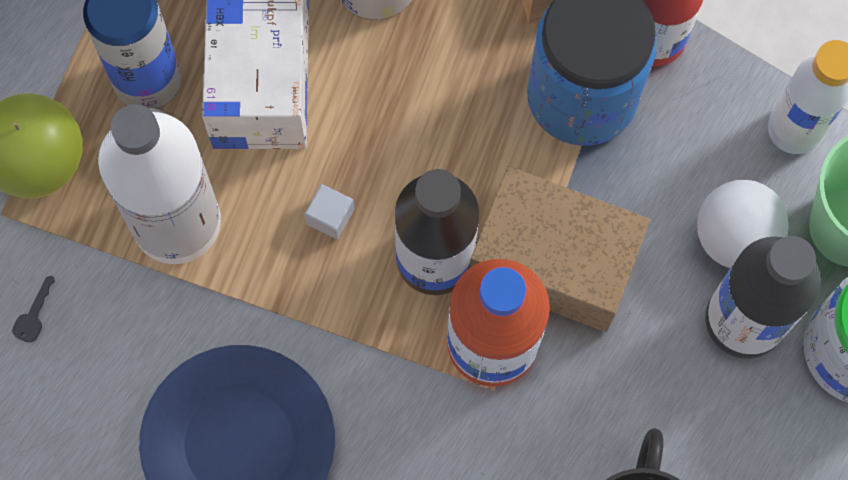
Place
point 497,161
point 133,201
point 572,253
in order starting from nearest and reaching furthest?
point 133,201, point 572,253, point 497,161

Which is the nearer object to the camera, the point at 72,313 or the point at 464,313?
the point at 464,313

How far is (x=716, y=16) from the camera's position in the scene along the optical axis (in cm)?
225.1

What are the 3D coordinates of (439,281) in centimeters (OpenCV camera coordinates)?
(1.1, 3.0, 123.5)

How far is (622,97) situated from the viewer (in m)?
1.216

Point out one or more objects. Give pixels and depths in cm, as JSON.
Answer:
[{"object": "bottle", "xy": [763, 296], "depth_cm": 114.0}, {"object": "box", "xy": [564, 244], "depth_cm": 122.4}]

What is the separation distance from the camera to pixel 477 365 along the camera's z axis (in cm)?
119.7

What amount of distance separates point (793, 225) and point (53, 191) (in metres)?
0.559

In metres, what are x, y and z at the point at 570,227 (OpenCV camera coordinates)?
(0.106, -0.009, 1.228)

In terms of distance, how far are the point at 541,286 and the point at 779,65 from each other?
3.825 ft

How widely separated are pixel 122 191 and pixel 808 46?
1.331 meters

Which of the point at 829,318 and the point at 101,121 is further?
the point at 101,121

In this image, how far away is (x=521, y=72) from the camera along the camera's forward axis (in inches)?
52.13

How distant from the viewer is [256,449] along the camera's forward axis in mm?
1236

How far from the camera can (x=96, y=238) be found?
128.3cm

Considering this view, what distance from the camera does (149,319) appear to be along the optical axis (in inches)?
49.90

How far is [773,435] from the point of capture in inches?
49.04

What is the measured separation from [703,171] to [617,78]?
0.503 feet
